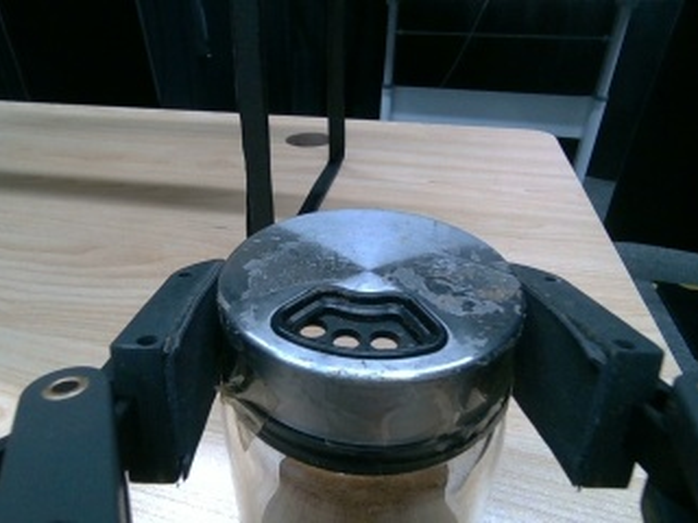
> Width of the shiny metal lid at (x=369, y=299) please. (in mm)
About 48 mm, judging by the image.
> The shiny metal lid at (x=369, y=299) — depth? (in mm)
Estimated at 83 mm.
